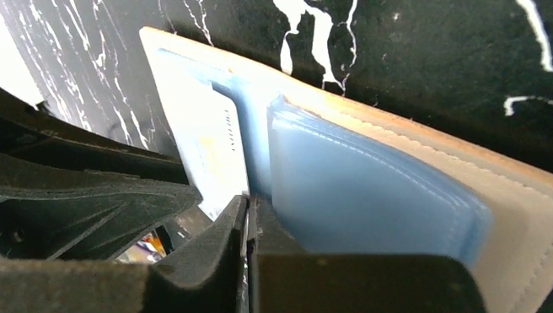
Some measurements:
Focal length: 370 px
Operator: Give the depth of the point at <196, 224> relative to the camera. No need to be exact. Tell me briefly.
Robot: Looking through the camera, the point at <196, 224> is about 26 cm away.
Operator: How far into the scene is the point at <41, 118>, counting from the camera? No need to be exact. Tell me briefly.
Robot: The range from the camera to the point at <41, 118> is 16 cm.
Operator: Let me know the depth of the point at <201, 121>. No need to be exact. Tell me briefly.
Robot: From the viewpoint of this photo, the point at <201, 121> is 15 cm away.
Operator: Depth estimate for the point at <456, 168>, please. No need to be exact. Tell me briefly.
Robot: From the viewpoint of this photo, the point at <456, 168> is 8 cm away.
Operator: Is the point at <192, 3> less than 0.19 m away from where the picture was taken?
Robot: Yes
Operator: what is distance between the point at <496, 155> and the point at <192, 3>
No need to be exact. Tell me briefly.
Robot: The estimated distance from the point at <192, 3> to the point at <496, 155> is 11 cm.
